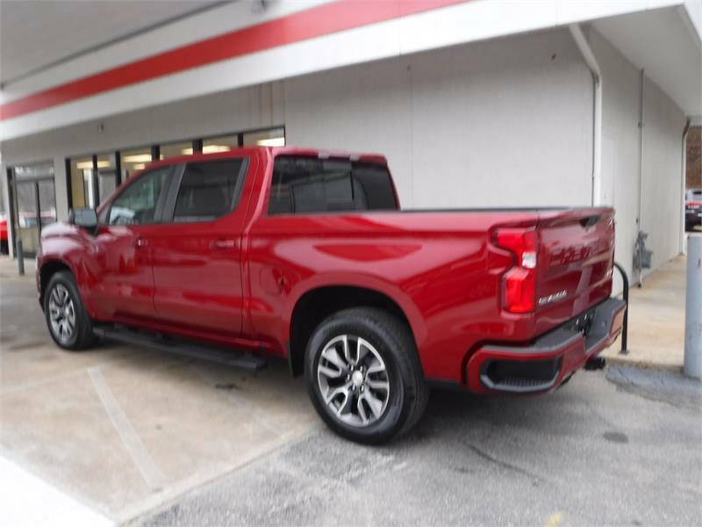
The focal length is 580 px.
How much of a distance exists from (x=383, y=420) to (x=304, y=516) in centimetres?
82

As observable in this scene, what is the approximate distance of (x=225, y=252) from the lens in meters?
4.27

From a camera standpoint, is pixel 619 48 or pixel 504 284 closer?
pixel 504 284

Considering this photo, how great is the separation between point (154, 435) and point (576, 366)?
107 inches

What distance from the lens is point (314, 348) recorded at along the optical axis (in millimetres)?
3793

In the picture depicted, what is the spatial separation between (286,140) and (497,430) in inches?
265

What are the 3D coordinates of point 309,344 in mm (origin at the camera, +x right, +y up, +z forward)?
(-276, -537, 3854)

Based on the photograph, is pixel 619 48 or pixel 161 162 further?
pixel 619 48

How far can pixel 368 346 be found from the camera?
354 centimetres

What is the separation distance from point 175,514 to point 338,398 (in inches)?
48.8

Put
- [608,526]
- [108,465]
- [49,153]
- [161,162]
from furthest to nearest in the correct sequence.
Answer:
[49,153]
[161,162]
[108,465]
[608,526]

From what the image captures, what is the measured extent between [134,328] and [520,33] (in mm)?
5009

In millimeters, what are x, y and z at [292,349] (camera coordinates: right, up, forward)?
(-403, -591, 4023)

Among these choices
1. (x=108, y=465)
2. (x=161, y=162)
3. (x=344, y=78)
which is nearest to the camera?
(x=108, y=465)

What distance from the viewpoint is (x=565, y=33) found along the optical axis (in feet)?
21.9

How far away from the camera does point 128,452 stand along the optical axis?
3.62 m

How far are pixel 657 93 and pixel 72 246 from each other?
10.2 meters

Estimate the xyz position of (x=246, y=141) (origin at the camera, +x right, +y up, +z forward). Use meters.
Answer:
(-1.89, 2.18, 10.48)

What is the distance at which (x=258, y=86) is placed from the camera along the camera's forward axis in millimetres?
9859

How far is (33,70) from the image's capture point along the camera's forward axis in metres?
13.4

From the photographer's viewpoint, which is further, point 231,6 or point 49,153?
point 49,153

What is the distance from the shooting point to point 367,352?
11.8ft

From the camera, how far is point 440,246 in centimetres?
320
